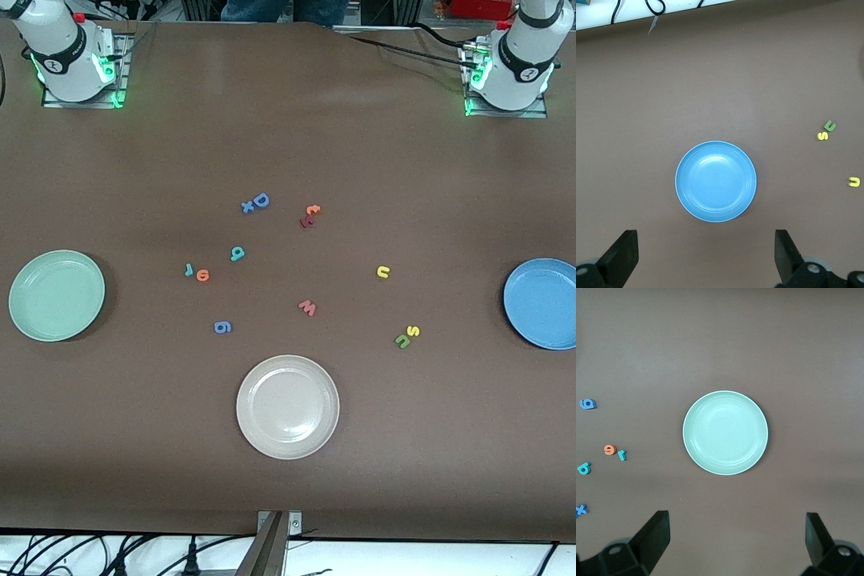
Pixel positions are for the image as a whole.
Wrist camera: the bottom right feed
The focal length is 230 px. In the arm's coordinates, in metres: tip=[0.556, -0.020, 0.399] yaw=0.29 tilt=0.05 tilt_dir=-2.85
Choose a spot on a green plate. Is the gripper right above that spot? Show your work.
Green plate: pixel (725, 433)
Where the gripper would land: (756, 439)
Gap right in the picture ~ -0.076 m
Gap up in the picture ~ 0.014 m
Picture right, in the arm's axes = (cos(yaw), sin(yaw)) = (cos(0.29), sin(0.29)) = (0.958, 0.286)
Picture up, in the arm's axes = (-sin(yaw), cos(yaw)) = (-0.286, 0.958)
Move = gap right * picture right + gap up * picture up = -0.076 * (0.958, 0.286) + 0.014 * (-0.286, 0.958) = (-0.077, -0.008) m
Goal = tip + move = (0.556, -0.020) + (-0.077, -0.008) = (0.479, -0.028) m
Length of the move = sqrt((-0.077)**2 + (-0.008)**2) = 0.077 m
Lined up (within 0.02 m)? 0.077 >= 0.02, so no
